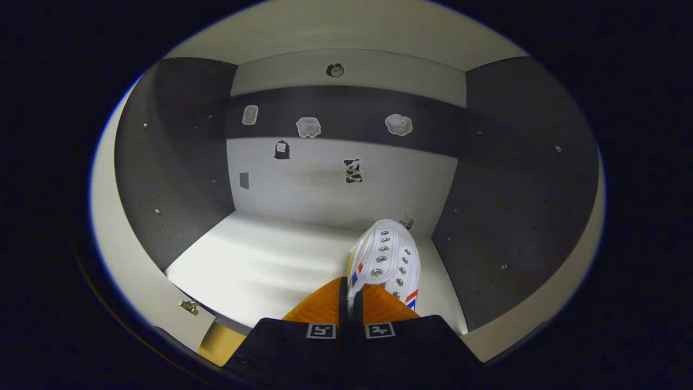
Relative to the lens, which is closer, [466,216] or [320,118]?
[466,216]

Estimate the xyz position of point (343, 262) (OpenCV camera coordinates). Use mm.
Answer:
(-7, 120, 271)

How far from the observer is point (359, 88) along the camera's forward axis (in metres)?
0.237

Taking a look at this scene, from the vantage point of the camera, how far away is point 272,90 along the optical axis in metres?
0.242

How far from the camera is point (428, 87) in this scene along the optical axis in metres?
0.219

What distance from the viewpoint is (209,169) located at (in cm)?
26.8

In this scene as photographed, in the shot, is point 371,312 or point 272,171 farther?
point 272,171

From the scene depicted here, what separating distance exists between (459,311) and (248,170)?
48.9 centimetres

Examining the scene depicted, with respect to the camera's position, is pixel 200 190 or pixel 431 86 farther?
pixel 200 190

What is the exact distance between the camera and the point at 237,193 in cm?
35.7

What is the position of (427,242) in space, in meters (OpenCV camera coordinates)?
(0.173, 0.107, 0.336)

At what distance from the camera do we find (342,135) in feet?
0.924

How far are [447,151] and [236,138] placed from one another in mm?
424

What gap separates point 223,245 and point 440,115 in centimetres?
49.0

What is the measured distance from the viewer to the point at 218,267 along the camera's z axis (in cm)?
20.8

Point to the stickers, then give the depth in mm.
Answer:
[308, 127], 278 mm

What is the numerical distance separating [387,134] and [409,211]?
0.180 metres

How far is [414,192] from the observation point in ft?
1.049
